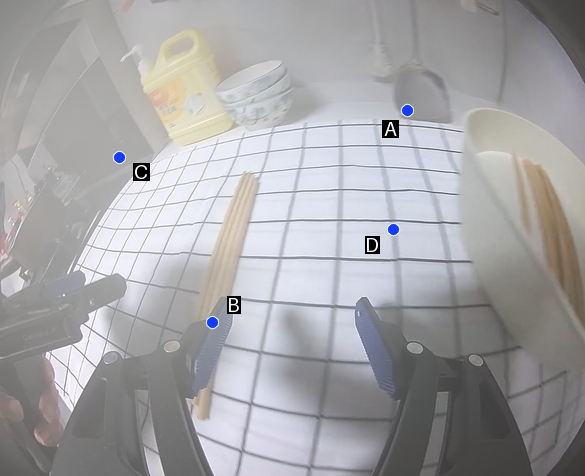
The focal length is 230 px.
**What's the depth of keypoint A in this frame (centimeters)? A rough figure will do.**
Measured from the camera, keypoint A is 26 centimetres away.

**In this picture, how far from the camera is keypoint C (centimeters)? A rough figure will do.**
Keypoint C lies at roughly 40 centimetres from the camera.

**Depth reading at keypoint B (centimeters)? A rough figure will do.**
Measured from the camera, keypoint B is 9 centimetres away.

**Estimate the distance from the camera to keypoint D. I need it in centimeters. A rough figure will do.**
The distance between the camera and keypoint D comes out to 18 centimetres.

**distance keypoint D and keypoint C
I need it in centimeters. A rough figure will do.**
The estimated distance from keypoint C to keypoint D is 60 centimetres.

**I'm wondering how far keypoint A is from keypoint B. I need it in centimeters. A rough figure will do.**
Between keypoint B and keypoint A, the distance is 36 centimetres.

